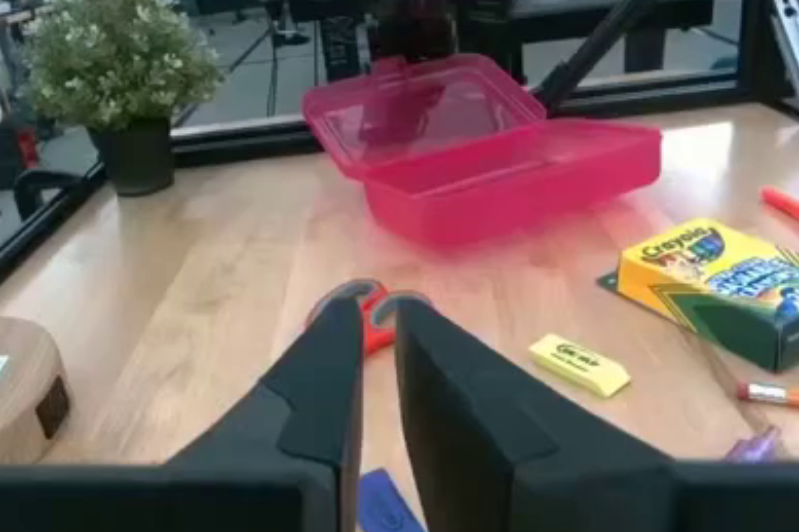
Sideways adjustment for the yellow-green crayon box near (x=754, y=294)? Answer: right: 21.6 centimetres
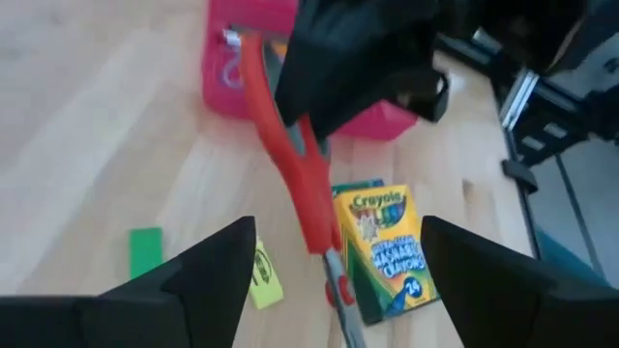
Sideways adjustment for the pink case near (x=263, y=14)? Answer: left: 6.2 centimetres
